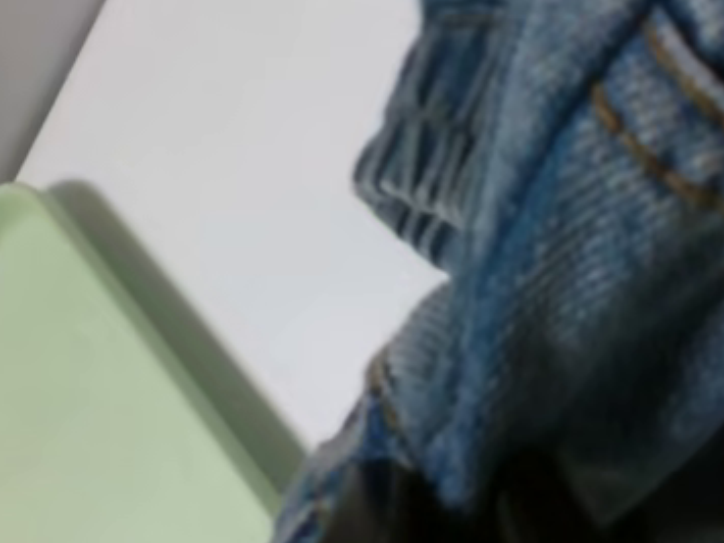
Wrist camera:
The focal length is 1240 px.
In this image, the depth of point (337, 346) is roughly 9.4 inches.
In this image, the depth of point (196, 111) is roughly 11.8 inches.
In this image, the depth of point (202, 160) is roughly 11.5 inches.
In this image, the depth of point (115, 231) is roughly 12.5 inches.
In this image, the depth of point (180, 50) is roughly 12.3 inches.
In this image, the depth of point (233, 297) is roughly 10.6 inches.
